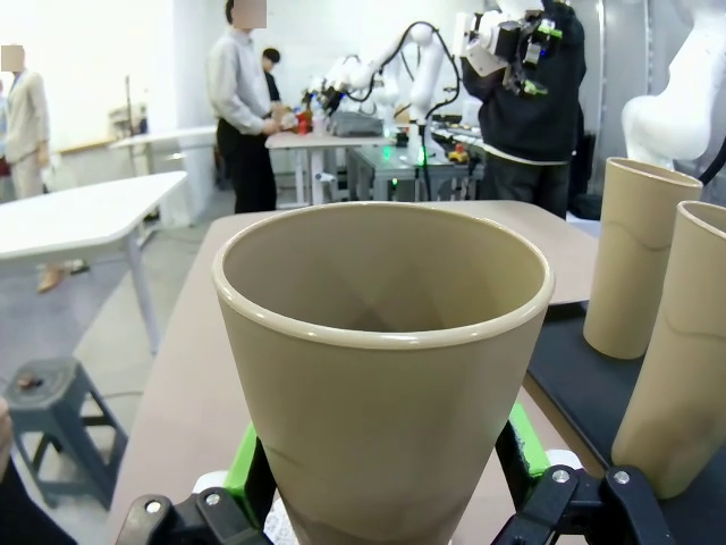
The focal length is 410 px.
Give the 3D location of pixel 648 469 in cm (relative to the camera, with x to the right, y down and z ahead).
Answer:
(16.1, 10.7, 17.5)

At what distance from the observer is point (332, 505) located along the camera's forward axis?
8.8cm

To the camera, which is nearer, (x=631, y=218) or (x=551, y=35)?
(x=631, y=218)

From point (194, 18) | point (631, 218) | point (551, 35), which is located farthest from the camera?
point (194, 18)

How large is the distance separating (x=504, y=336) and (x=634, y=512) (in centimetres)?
5.9

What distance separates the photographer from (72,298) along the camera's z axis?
7.424 feet

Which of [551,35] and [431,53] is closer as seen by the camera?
[551,35]

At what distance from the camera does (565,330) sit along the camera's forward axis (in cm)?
34.7

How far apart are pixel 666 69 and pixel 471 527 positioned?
3561mm

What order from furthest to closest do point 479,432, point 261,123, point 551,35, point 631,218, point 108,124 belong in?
1. point 108,124
2. point 261,123
3. point 551,35
4. point 631,218
5. point 479,432

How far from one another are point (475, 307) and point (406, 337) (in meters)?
0.066

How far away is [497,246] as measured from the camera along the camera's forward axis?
11.2cm

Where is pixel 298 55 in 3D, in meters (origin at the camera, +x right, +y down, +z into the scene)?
(-0.744, -2.658, 4.384)

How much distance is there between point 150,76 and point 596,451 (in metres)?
3.643

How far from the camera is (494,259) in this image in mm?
114

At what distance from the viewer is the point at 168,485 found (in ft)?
0.669

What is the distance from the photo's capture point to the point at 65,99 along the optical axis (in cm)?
334.6

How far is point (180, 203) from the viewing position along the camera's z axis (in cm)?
337.2

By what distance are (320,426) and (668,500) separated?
0.241 m

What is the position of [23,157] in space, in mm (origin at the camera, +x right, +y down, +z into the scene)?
(-2255, -814, 2002)

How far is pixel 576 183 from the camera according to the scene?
2.442m

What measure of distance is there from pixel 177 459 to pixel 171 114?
3417 mm

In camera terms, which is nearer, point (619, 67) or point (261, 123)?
point (261, 123)
